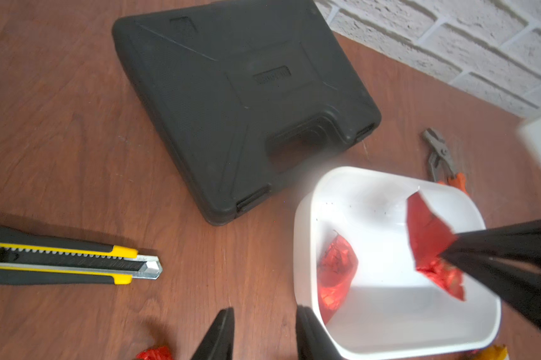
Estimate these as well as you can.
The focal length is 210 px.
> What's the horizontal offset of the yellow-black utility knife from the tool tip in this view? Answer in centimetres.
left 16.8
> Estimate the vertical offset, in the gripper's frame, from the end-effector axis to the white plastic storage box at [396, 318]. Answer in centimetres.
down 16.0
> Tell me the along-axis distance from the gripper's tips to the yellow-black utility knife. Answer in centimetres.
7.0
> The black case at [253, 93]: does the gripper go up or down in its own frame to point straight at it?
up
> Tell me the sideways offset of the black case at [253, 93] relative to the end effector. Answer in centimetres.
left 1.3
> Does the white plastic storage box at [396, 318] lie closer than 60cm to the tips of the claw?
yes
